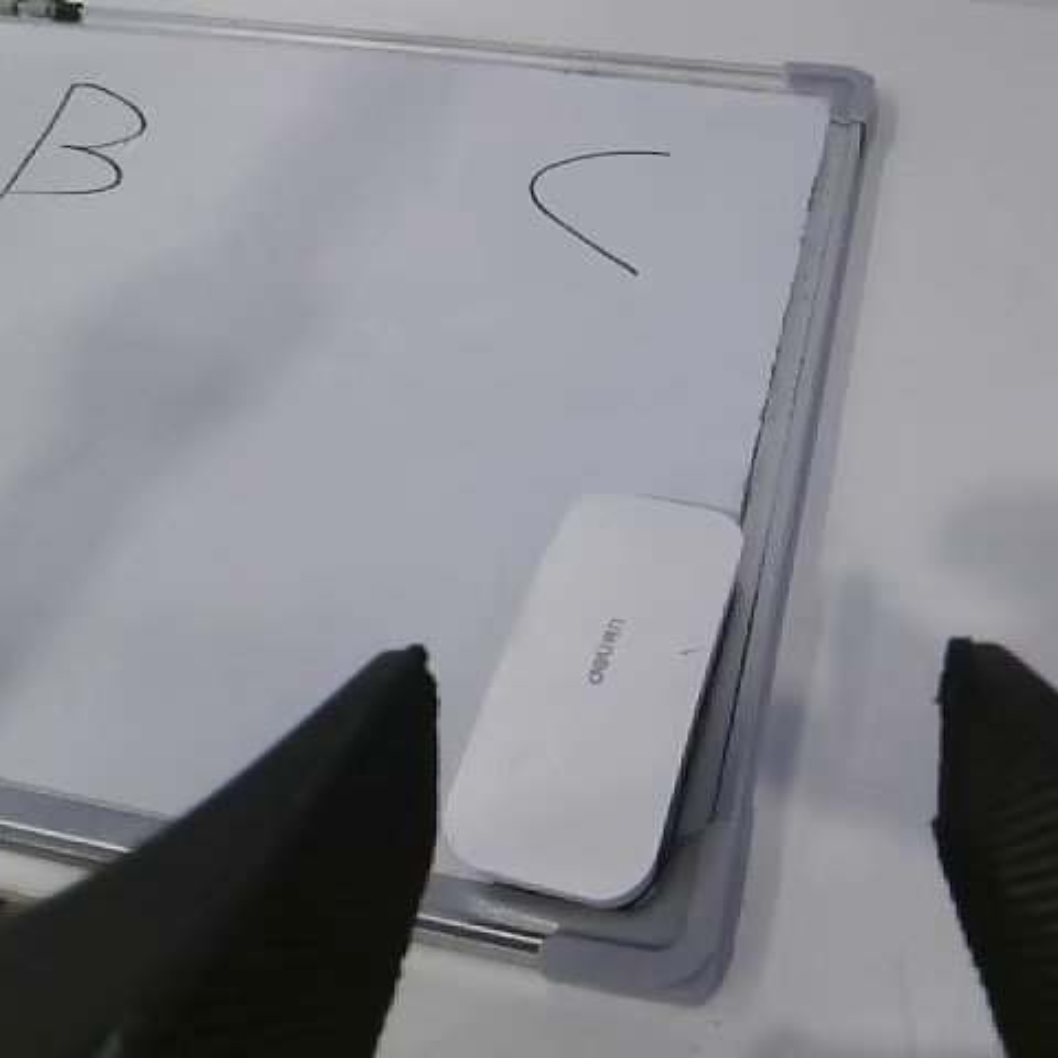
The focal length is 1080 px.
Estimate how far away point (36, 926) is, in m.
0.070
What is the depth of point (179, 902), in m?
0.072
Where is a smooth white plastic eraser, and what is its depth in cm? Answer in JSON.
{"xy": [563, 794], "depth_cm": 30.6}
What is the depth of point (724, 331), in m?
0.454
